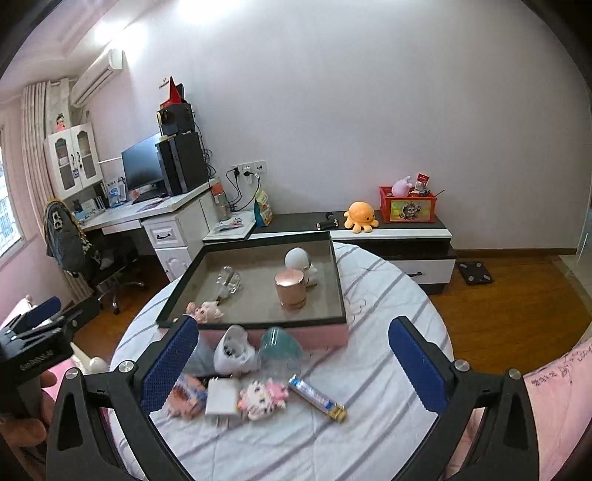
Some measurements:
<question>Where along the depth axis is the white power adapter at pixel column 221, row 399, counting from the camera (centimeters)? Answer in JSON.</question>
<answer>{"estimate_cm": 22.0}</answer>
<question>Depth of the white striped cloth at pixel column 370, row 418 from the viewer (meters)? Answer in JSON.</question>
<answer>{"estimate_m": 0.190}</answer>
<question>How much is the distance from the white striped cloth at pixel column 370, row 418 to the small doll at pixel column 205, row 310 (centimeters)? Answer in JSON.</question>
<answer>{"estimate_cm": 27.4}</answer>
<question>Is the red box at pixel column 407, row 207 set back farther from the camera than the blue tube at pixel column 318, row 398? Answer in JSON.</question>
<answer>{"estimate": true}</answer>
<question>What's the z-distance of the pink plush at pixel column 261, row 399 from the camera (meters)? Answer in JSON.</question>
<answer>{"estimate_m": 0.214}</answer>
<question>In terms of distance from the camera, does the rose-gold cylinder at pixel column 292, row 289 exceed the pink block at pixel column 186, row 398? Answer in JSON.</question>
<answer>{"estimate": true}</answer>
